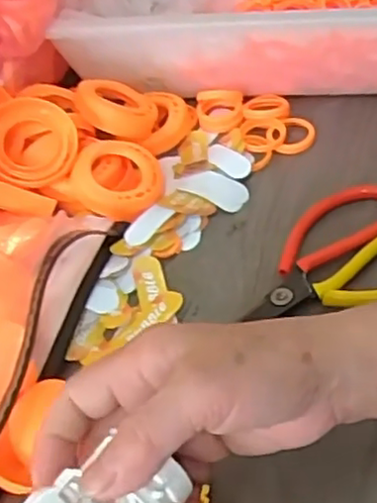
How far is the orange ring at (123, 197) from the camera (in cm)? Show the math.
Edge pixels: (68, 181), (164, 182)
Real size: about 6.3 cm
Apparent size = sqrt((164 - 68)^2 + (182 - 181)^2) = 96 px
Focal length: about 660 px
Distance = focal length * real size / apparent size = 660 * 6.3 / 96 = 43.3 cm
